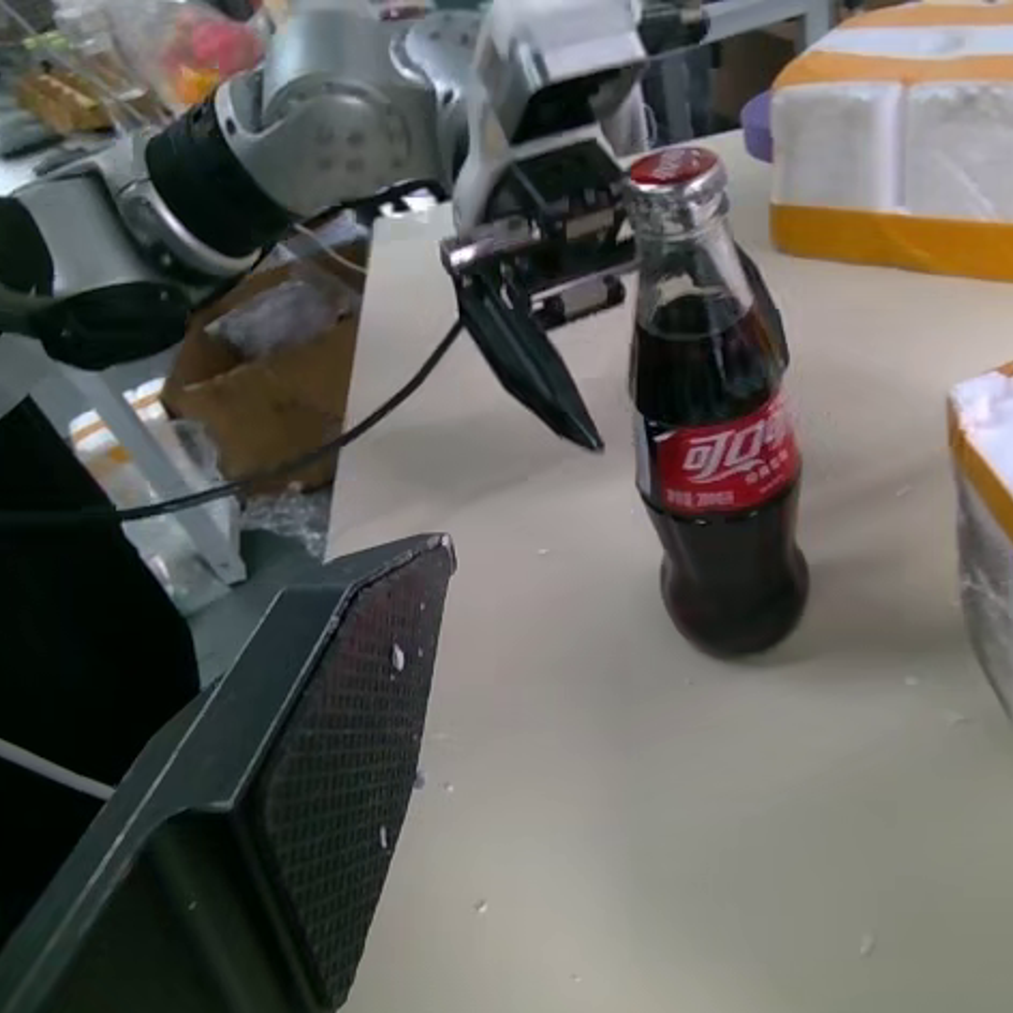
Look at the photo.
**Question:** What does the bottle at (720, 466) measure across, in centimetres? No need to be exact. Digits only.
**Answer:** 4

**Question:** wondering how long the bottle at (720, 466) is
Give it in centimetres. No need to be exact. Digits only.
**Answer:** 17

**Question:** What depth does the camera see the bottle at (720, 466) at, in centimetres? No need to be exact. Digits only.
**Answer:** 25

